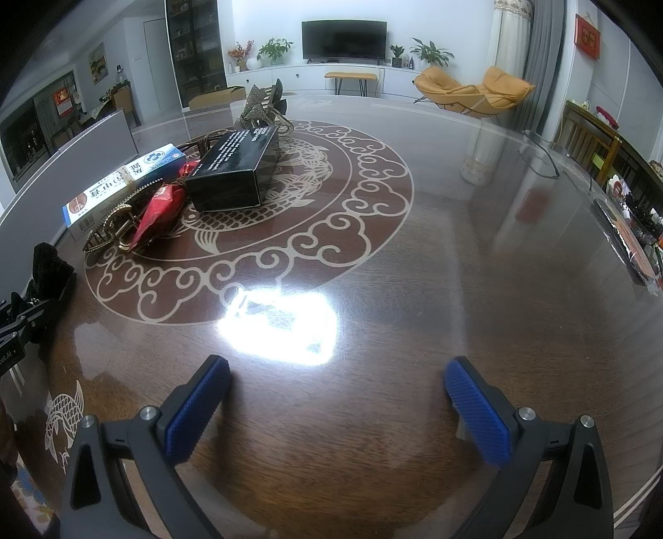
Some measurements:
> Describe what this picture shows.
A gripper with two blue-padded fingers is held over a glossy brown table with boxes and other items on it, in a living room with a television, plants and a yellowish-orange chair in the background.
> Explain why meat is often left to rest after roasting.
Resting helps the meat hold on to its juices when it is cut.
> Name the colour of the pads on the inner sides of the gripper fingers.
The pads are blue.
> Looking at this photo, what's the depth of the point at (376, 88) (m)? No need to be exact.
approximately 2.09 m
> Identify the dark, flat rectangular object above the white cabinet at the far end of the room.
It is a television.
